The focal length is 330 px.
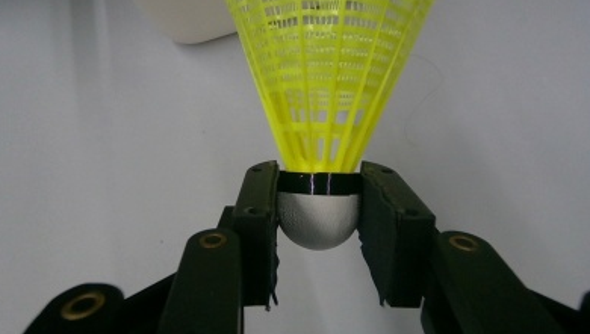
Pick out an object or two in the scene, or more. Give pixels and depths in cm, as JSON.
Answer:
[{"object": "yellow plastic shuttlecock", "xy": [329, 73], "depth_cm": 7.3}]

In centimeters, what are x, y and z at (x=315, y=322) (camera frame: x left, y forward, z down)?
(-1.0, 17.0, 8.0)

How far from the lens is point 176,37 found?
22.0cm

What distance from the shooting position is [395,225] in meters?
0.071

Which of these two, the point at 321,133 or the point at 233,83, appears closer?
the point at 321,133

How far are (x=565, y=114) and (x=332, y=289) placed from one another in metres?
0.170

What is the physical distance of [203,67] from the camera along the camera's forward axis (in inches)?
9.11

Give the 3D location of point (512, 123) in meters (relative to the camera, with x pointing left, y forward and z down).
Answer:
(-0.129, 0.197, -0.026)

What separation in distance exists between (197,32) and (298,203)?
18.2 cm

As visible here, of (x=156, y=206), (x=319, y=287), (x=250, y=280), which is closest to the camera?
(x=250, y=280)

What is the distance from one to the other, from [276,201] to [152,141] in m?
0.164

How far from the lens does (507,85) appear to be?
0.676 ft

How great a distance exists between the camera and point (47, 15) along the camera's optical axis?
26.3 centimetres

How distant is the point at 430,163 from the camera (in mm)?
194

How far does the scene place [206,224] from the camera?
193mm

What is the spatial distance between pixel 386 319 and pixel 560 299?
0.085 m

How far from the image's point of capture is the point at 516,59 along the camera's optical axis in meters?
0.211

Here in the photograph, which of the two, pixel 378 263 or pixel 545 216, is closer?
pixel 378 263
